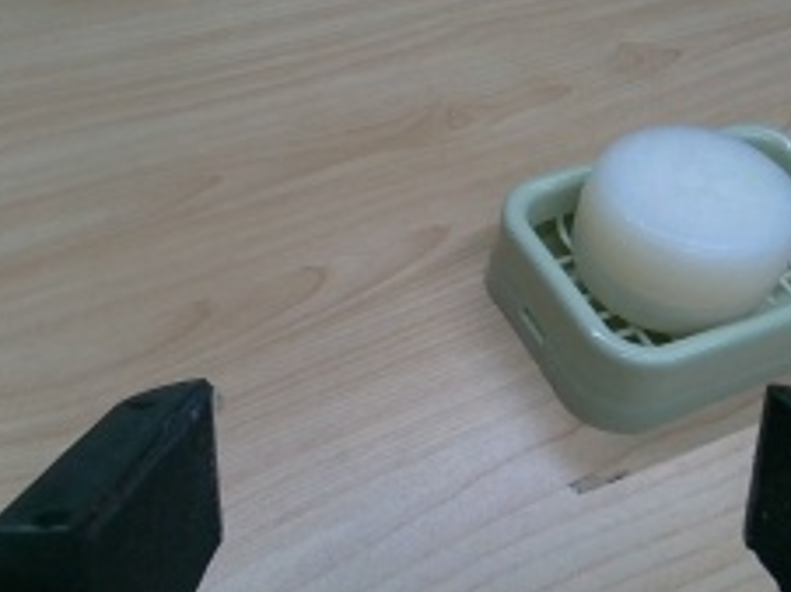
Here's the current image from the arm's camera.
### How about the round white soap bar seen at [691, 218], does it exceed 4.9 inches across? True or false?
false

